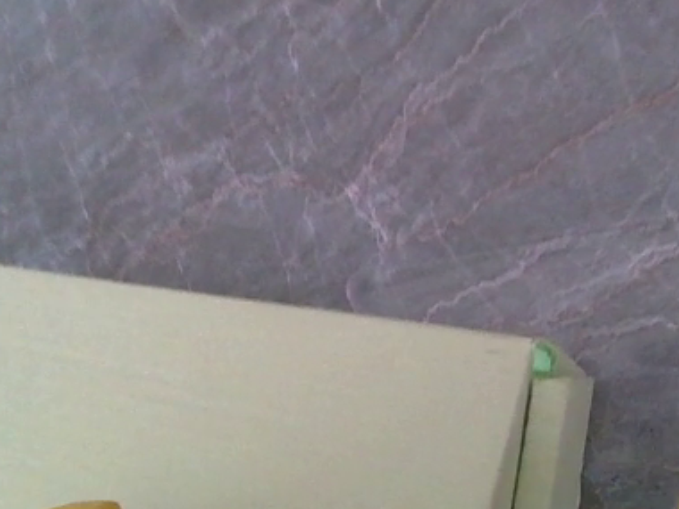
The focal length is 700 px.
In the real scene, the point at (506, 384) and the point at (490, 479) are separated by 1.6 cm, point to point.
From the lens, the point at (540, 104) is about 16.1 cm away.
Along the camera's viewing axis, the point at (385, 263) is 17.0 cm out.
The camera is separated from the point at (519, 122) by 16.2 cm.
The depth of the point at (197, 461) is 11.6 cm.
